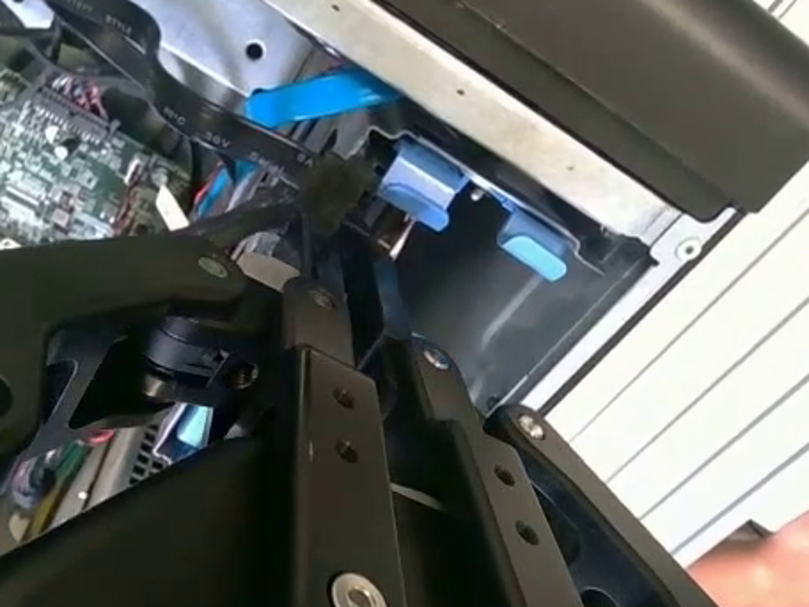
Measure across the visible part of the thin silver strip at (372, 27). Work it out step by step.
Physical size ≈ 1.0 cm
Edge pixels: (352, 59), (384, 10)
Size in the image = √((384 - 352)² + (59 - 10)²) = 59 px
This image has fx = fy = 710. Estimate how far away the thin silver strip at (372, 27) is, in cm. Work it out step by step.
Distance from the camera = focal length × physical size / size in the image = 710 × 1.0 / 59 = 12.0 cm
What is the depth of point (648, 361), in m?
0.36
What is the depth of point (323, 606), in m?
0.06
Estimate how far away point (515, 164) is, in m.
0.14
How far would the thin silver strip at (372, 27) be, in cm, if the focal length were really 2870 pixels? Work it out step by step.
Distance from the camera = focal length × physical size / size in the image = 2870 × 1.0 / 59 = 48.6 cm
